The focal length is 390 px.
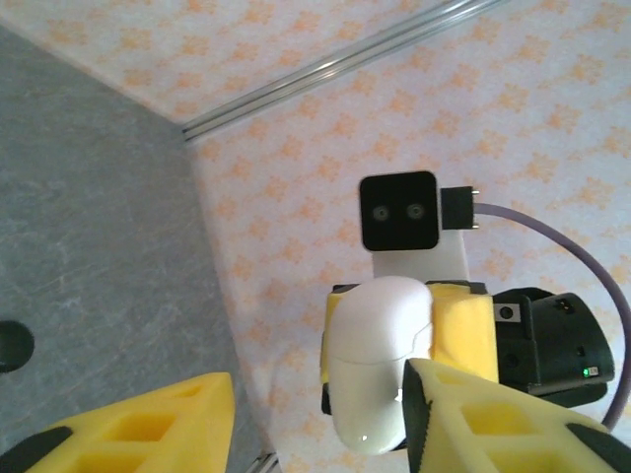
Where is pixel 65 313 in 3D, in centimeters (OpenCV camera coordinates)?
(-28.9, 9.0, 45.4)

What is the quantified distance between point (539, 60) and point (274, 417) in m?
0.867

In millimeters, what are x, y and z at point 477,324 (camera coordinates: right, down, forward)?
(52, 27, 121)

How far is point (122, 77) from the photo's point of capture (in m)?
0.678

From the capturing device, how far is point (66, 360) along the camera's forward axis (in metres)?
0.437

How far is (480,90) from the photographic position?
734mm

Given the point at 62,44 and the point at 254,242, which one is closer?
the point at 62,44

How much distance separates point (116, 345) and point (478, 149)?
0.687 metres

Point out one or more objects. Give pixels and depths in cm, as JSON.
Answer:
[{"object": "charging case", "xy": [380, 365], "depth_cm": 9.6}]

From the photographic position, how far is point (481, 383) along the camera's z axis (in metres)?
0.076

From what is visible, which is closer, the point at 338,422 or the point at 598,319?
the point at 338,422

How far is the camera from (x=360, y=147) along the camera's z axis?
0.793 metres

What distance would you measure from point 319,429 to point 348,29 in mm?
786

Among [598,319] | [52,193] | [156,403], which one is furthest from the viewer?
[598,319]

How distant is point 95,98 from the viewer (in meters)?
0.622

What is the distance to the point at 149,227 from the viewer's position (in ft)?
2.126

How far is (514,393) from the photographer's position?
0.072m

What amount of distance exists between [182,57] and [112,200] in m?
0.286
